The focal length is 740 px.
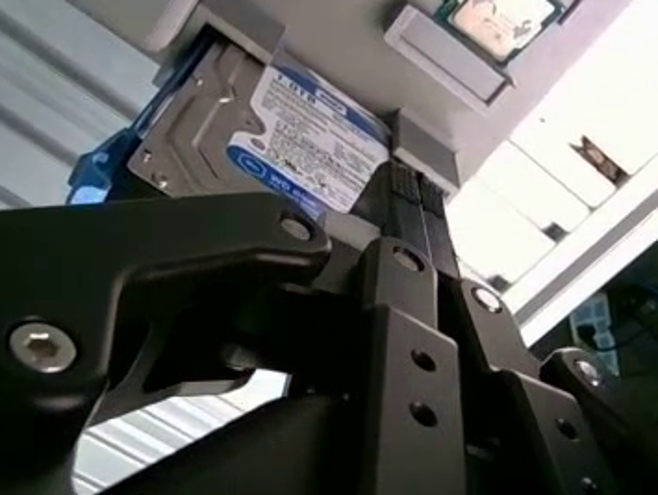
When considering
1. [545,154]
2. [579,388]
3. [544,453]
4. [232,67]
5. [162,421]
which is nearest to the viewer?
[544,453]

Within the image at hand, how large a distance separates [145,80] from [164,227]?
0.842ft

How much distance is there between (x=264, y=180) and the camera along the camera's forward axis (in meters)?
0.220

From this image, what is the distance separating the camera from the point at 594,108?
32.9 centimetres

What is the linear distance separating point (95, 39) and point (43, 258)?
27.2 cm

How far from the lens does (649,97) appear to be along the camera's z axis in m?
0.325

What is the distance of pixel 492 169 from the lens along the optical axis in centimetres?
34.7

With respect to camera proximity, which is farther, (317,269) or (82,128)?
(82,128)

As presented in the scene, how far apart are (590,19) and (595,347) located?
1.169 m

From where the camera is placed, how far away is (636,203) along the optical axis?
35.1 cm

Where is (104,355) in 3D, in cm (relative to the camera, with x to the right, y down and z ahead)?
(-2.3, 1.1, 7.6)

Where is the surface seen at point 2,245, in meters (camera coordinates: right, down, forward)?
(-0.036, 0.000, 0.083)

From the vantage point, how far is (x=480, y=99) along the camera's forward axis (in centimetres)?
31.3

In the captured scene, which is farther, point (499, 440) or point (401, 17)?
point (401, 17)

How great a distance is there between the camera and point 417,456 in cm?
7.8

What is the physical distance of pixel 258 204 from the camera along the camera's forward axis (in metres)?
0.115

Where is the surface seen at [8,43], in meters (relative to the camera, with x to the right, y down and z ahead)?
(-0.143, -0.091, 0.333)

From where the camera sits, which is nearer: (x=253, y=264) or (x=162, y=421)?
(x=253, y=264)

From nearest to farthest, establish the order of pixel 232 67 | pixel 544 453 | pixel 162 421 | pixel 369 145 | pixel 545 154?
pixel 544 453 → pixel 232 67 → pixel 369 145 → pixel 545 154 → pixel 162 421

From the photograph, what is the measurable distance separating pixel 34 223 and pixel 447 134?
0.867ft

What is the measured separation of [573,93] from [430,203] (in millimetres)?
197

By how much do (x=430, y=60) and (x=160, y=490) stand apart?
0.266 m

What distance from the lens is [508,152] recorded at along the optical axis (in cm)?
34.2
